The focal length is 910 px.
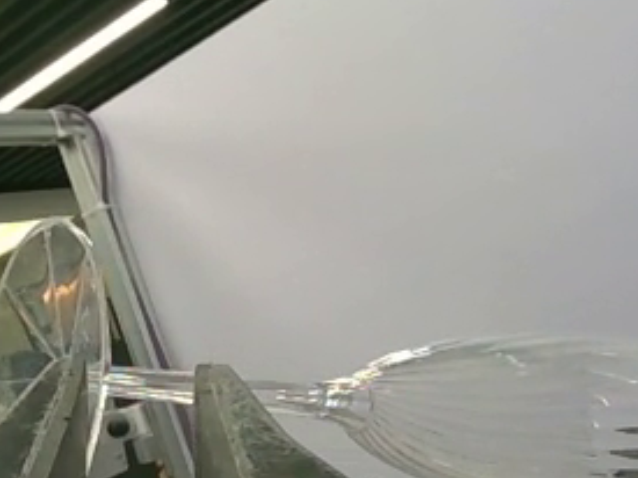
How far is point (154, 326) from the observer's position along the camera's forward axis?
1.000m

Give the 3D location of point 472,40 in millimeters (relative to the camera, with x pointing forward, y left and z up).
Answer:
(811, -126, 167)

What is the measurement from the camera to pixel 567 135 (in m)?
0.782

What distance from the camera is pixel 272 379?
93.7cm

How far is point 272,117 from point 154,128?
14.8 cm

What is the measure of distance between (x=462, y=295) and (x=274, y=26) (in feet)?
1.024

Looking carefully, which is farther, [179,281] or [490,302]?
[179,281]

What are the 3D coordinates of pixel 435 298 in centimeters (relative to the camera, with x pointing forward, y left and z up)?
(84.9, -10.1, -5.4)

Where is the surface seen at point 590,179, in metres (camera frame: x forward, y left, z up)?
(0.778, -0.212, 0.046)

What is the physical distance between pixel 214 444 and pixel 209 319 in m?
0.866

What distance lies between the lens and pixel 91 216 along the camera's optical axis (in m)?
1.003

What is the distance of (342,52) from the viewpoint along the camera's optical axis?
0.867 metres

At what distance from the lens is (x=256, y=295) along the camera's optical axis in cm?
93.5

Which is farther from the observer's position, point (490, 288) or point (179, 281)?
point (179, 281)

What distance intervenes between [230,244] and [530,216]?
0.986 feet

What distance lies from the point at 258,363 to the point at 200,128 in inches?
9.86

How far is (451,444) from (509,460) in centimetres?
1.6

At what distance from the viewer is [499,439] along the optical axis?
25.0 cm

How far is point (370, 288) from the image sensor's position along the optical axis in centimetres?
87.7

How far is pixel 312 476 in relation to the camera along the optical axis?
95mm
